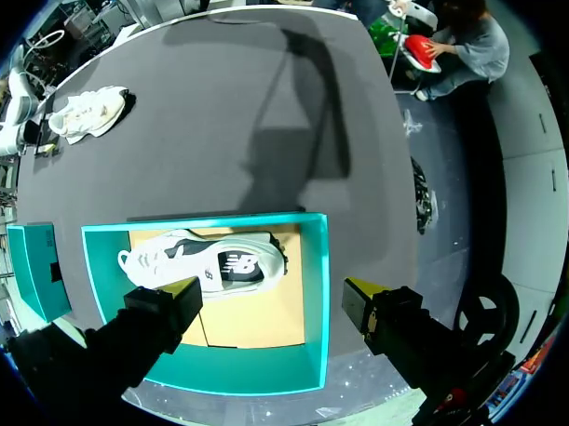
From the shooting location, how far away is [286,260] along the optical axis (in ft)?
1.130

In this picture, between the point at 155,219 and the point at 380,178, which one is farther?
the point at 380,178

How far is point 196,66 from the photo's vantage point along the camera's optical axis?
0.332m

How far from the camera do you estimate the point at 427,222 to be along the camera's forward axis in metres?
1.285

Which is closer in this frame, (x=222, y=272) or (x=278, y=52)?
(x=222, y=272)

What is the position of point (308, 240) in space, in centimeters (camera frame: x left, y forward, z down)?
(-3.7, 29.5, 4.1)

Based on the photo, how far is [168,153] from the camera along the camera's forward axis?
33.2 cm

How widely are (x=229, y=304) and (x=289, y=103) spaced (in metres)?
0.416

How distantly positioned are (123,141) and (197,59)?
264 mm

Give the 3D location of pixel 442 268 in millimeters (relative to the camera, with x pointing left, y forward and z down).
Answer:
(-1454, 1323, 515)

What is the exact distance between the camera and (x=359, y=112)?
1.222 ft

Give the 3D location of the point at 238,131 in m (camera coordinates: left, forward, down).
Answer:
(0.087, 0.347, -0.155)

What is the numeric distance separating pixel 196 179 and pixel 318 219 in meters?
0.243

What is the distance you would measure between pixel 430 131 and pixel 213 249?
190.3cm

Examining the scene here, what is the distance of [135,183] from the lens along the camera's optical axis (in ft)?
1.066

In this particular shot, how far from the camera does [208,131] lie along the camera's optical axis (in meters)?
0.341

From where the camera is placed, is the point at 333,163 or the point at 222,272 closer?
the point at 222,272

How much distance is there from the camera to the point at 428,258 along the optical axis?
1302 millimetres

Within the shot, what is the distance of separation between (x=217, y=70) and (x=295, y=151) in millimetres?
266

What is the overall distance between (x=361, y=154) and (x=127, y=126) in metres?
0.537

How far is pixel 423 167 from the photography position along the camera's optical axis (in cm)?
128.0
